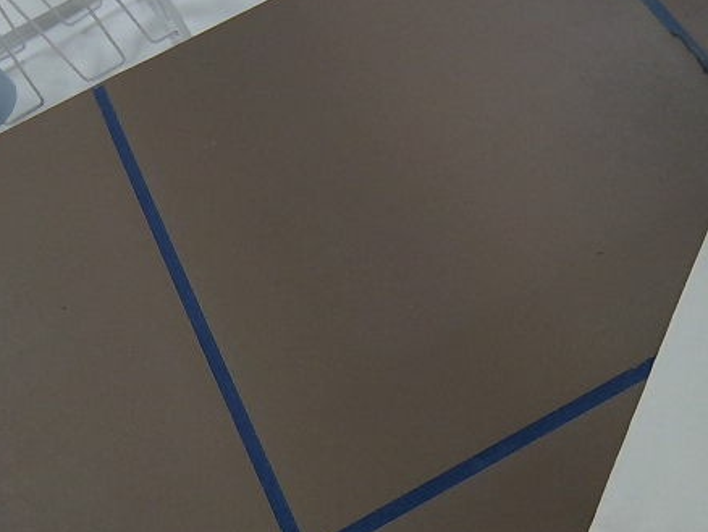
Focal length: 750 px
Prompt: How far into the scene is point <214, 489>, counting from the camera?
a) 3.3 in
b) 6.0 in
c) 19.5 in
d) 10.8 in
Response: c

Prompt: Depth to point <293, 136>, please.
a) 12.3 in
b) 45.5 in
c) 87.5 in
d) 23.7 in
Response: d

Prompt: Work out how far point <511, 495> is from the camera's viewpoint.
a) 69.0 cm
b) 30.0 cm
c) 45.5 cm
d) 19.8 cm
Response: c

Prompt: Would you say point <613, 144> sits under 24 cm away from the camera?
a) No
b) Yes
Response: a

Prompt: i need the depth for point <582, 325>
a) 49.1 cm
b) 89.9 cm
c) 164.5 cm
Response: a

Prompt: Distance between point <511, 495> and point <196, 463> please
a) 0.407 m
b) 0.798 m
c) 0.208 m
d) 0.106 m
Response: c

